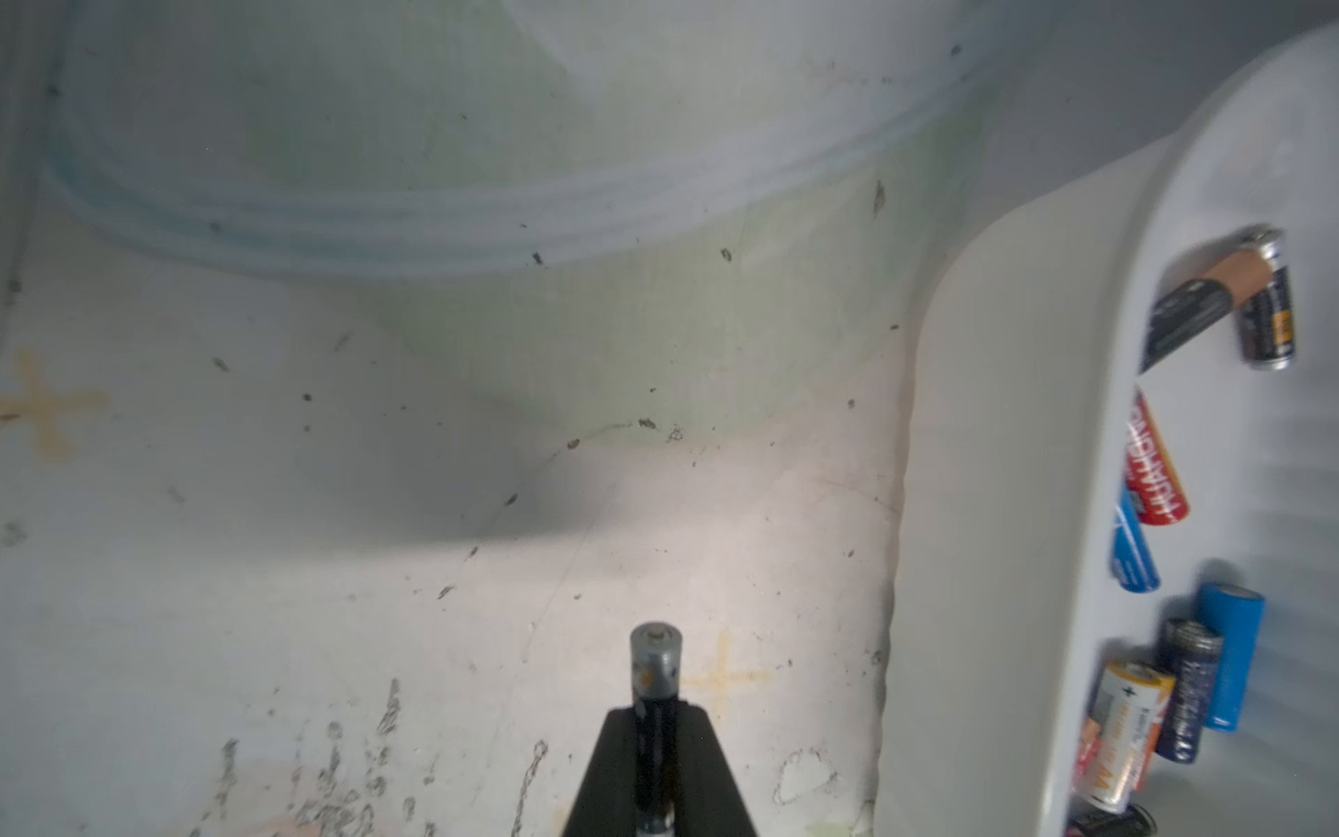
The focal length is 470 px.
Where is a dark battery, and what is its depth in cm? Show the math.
Pixel: (1192, 643)
Endpoints: (1171, 760), (1196, 622)
Apparent size = √((1196 - 1171)² + (760 - 622)²) = 140 px
Actual size ≈ 4.8 cm
Distance = focal length × actual size / apparent size = 470 × 4.8 / 140 = 16.1 cm
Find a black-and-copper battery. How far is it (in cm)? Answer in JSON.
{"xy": [657, 640], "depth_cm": 8.7}
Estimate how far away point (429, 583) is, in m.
0.129
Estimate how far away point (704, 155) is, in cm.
12.2
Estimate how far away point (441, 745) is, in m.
0.138
